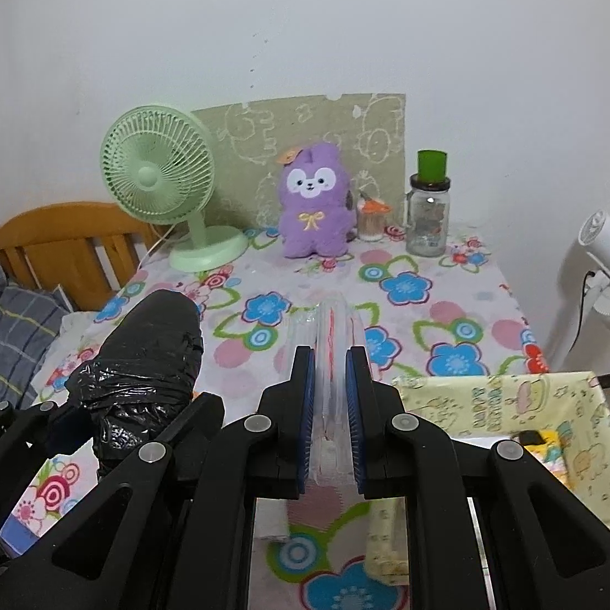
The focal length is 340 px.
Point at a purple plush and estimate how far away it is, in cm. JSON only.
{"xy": [317, 221], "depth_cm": 59.2}
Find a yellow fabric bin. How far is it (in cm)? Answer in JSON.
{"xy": [567, 402], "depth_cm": 23.9}
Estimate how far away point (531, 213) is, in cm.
66.6
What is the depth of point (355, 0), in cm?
48.2
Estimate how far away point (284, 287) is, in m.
0.544
